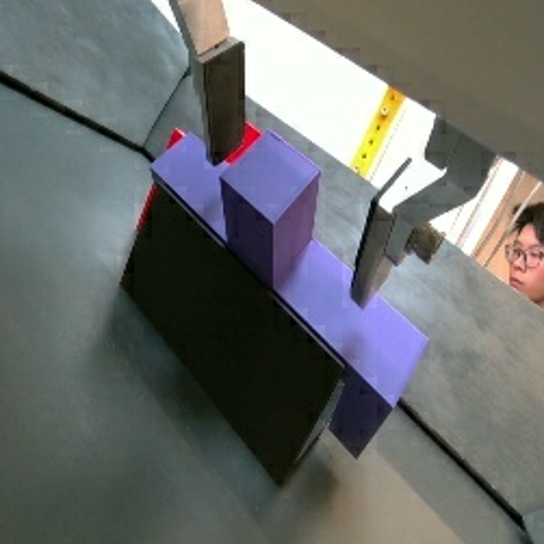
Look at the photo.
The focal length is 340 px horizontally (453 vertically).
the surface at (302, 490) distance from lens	15.2 cm
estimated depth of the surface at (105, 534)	8.9 cm
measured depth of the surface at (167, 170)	18.9 cm
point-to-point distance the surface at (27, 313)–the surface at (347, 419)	14.5 cm
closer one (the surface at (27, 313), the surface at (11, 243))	the surface at (27, 313)
